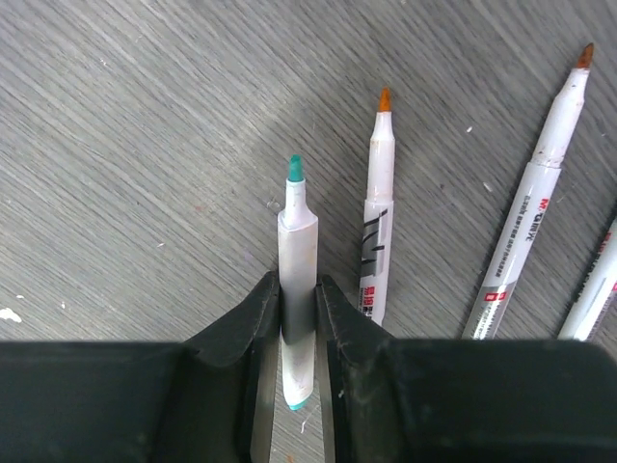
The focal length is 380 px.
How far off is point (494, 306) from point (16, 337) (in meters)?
0.204

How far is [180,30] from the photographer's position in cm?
11.8

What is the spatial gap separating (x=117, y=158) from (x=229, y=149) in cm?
4.2

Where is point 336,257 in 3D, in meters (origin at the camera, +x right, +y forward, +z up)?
(0.013, 0.146, -0.008)

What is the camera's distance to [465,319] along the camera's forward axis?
0.154 metres

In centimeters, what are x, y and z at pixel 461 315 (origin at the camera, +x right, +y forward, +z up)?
(6.4, 15.3, -3.3)

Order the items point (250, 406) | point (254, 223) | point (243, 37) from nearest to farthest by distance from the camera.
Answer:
point (250, 406)
point (243, 37)
point (254, 223)

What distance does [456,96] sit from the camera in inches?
4.78

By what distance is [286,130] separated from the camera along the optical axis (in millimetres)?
128

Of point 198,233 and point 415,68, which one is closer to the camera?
point 415,68

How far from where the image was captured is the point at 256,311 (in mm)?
101

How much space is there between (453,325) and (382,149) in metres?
0.081

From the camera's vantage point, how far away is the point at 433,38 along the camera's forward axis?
115mm

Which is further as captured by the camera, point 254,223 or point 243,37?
point 254,223

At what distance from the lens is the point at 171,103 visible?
12.7 centimetres

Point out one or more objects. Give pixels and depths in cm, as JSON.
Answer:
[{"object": "white pen barrel", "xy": [297, 240], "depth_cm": 11.6}]

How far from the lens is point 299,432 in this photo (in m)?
0.184

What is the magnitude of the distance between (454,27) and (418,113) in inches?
1.04
